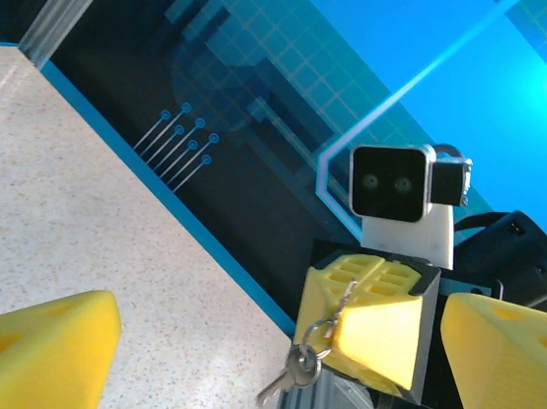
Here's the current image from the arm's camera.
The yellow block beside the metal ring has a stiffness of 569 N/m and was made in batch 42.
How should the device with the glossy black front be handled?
Hold it by its edges and avoid touching the front.
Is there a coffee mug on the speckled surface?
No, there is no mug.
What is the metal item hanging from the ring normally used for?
It is used for opening and closing locks.
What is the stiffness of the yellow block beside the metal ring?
569 N/m
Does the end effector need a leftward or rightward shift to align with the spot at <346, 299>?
Hmm, right.
